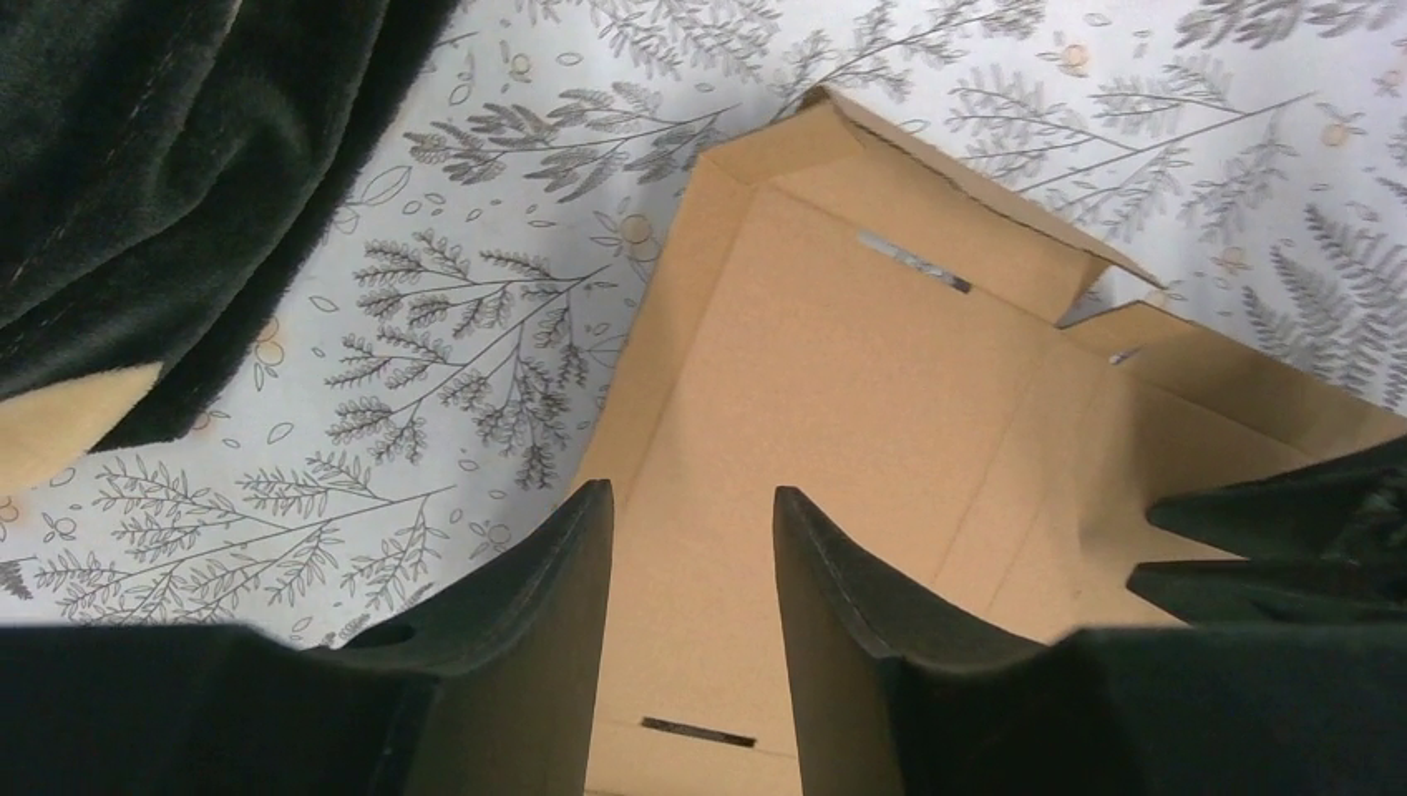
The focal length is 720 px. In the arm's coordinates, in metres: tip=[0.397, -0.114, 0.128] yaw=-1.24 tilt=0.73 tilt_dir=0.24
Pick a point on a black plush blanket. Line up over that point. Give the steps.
Black plush blanket: at (198, 111)
Going straight down, the gripper lands at: (675, 411)
Error right in the image ≈ -0.137 m
Error up in the image ≈ 0.094 m
Image right, in the arm's axes = (cos(yaw), sin(yaw)) = (cos(-1.24), sin(-1.24)) = (0.325, -0.946)
Image up, in the arm's axes = (-sin(yaw), cos(yaw)) = (0.946, 0.325)
Move = error right × image right + error up × image up = -0.137 × (0.325, -0.946) + 0.094 × (0.946, 0.325) = (0.044, 0.160) m
Target = tip + move = (0.397, -0.114) + (0.044, 0.160) = (0.441, 0.046) m
Length of the move = √(0.044² + 0.160²) = 0.166 m
Lined up before the move (within 0.02 m)? 0.166 ≥ 0.02, so no
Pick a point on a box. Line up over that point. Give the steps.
Box: at (984, 431)
Going straight down, the gripper lands at: (675, 411)
Error right in the image ≈ 0.119 m
Error up in the image ≈ -0.009 m
Image right, in the arm's axes = (cos(yaw), sin(yaw)) = (cos(-1.24), sin(-1.24)) = (0.325, -0.946)
Image up, in the arm's axes = (-sin(yaw), cos(yaw)) = (0.946, 0.325)
Move = error right × image right + error up × image up = 0.119 × (0.325, -0.946) + (-0.009) × (0.946, 0.325) = (0.030, -0.115) m
Target = tip + move = (0.397, -0.114) + (0.030, -0.115) = (0.427, -0.229) m
Length of the move = √(0.030² + (-0.115)²) = 0.119 m
Lined up before the move (within 0.02 m)? 0.119 ≥ 0.02, so no
